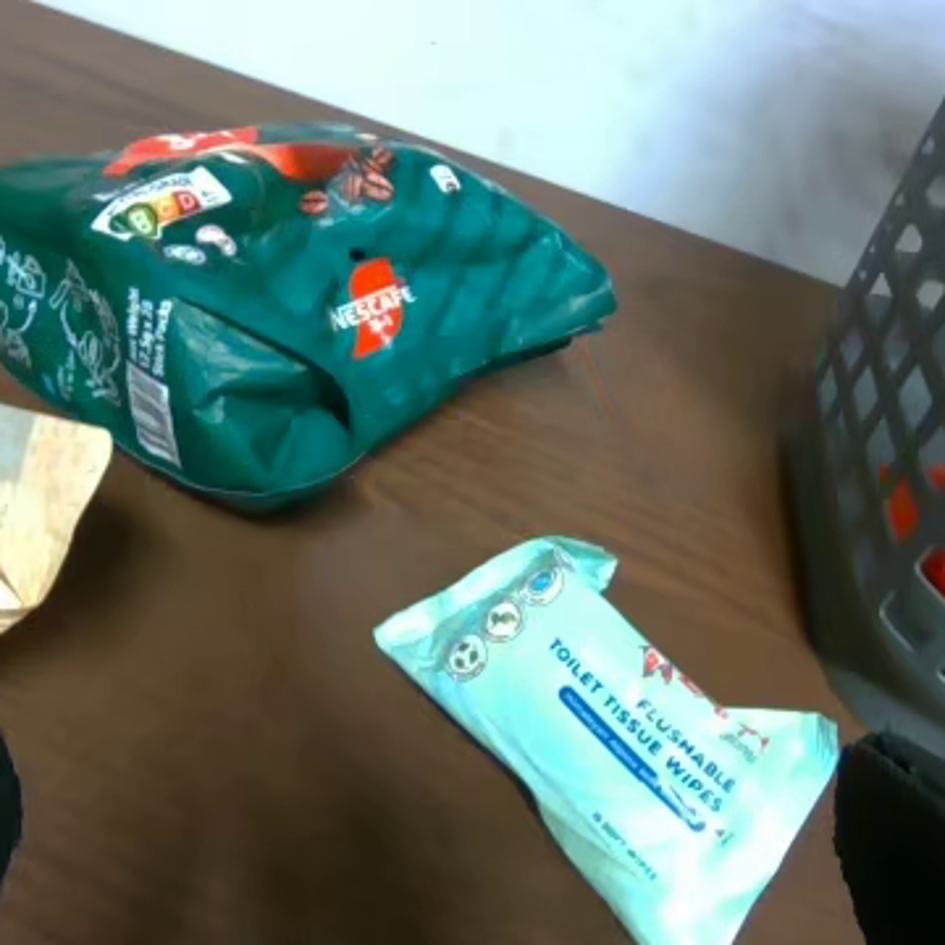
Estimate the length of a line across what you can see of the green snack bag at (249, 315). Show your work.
Real span ≈ 22.9 cm
Edge pixels: (4, 361), (585, 253)
Span in the image = √((585 - 4)² + (361 - 253)²) = 591 px
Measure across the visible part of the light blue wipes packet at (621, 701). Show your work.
Real span ≈ 11.6 cm
Edge pixels: (495, 557), (771, 873)
Span in the image = √((771 - 495)² + (873 - 557)²) = 420 px
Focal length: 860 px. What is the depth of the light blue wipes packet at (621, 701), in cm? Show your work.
Depth = focal length · real span / span in the image = 860 · 11.6 / 420 = 23.8 cm
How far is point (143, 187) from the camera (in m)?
0.271
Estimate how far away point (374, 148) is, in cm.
32.4
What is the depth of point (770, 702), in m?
0.305
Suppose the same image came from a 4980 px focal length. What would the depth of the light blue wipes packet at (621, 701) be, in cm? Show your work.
Depth = focal length · real span / span in the image = 4980 · 11.6 / 420 = 137.5 cm
